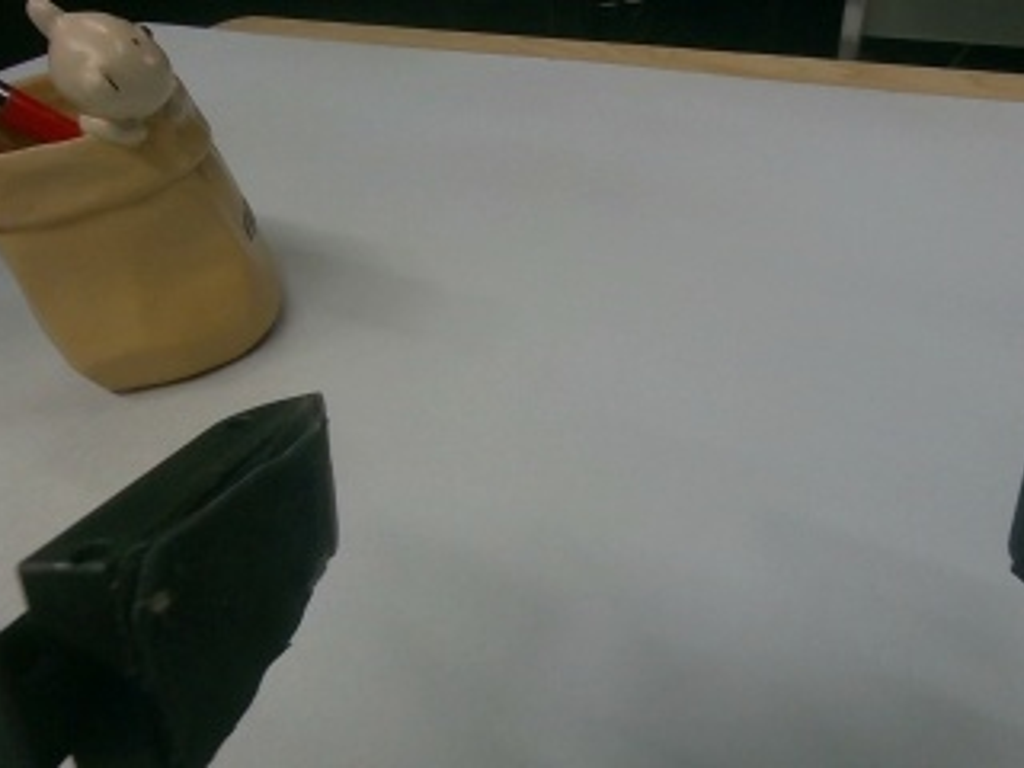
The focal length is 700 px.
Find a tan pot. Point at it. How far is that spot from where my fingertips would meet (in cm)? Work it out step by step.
Where the fingertips would meet: pixel (655, 424), depth ≈ 11.2 cm
Tan pot: pixel (120, 225), depth ≈ 19.2 cm
Forward = object depth - fingertip depth = 19.2 - 11.2 = 8.0 cm
Right of the fingertips ≈ -14.2 cm
Down from the fingertips ≈ -5.0 cm
Distance = sqrt(forward^2 + right^2 + down^2) = sqrt(8.0^2 + (-14.2)^2 + (-5.0)^2) = 17.0 cm
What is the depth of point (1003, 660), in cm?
14.0
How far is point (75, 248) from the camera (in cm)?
19.0
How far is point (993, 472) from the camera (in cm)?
17.4
